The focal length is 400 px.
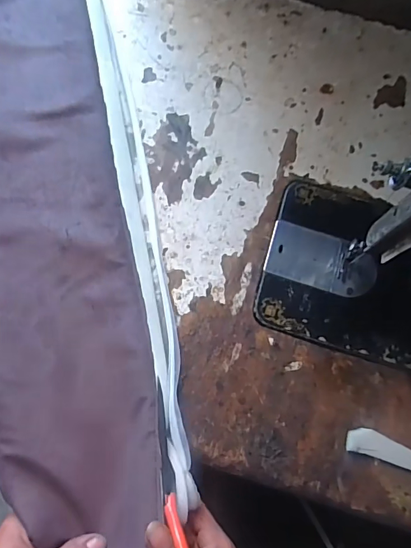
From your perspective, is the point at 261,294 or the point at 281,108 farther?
the point at 281,108

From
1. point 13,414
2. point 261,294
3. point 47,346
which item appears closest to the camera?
point 13,414

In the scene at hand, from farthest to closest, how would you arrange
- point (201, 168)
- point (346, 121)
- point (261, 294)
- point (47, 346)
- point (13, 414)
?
1. point (346, 121)
2. point (201, 168)
3. point (261, 294)
4. point (47, 346)
5. point (13, 414)

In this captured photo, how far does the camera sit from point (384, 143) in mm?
534

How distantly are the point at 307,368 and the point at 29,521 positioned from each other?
11.82 inches

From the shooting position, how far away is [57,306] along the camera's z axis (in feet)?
1.250

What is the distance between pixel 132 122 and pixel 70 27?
125 mm

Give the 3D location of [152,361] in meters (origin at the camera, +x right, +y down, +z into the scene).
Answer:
(-0.050, 0.082, 0.366)

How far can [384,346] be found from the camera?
444 mm

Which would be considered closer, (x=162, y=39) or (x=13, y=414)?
(x=13, y=414)

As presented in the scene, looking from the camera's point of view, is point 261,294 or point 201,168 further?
point 201,168

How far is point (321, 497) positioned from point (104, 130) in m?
0.432

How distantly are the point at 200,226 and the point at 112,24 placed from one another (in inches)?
11.23

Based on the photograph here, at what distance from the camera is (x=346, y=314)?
450 millimetres

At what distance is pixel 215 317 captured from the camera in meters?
0.421

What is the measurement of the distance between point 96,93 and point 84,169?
0.088 m

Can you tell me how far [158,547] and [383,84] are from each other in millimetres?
568

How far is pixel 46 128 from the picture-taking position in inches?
17.40

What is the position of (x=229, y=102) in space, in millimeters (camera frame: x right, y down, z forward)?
(22, -194, 522)

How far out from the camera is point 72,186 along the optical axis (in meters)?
0.428

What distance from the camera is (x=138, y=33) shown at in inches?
21.28

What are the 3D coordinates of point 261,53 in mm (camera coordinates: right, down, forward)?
(61, -259, 556)

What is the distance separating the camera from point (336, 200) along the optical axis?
49.9 centimetres
